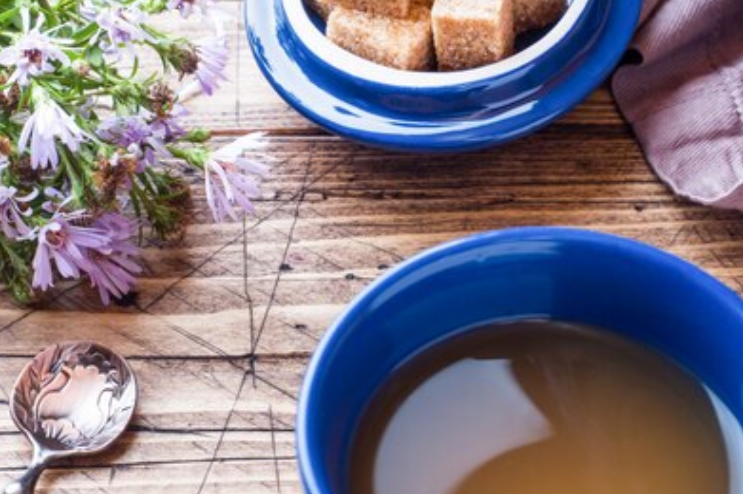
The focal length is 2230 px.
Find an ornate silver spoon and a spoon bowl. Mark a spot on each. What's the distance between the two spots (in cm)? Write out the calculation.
Ornate silver spoon: pixel (56, 430), depth: about 52.4 cm
Spoon bowl: pixel (73, 399), depth: about 52.8 cm
Offset in the image plane: about 0.8 cm
Depth offset = 52.8 - 52.4 = 0.4 cm
Distance = sqrt(offset in the image plane^2 + depth offset^2) = sqrt(0.8^2 + 0.4^2) = 0.9 cm
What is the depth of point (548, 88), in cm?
57.2
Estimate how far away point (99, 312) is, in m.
0.553
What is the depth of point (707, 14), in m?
0.586
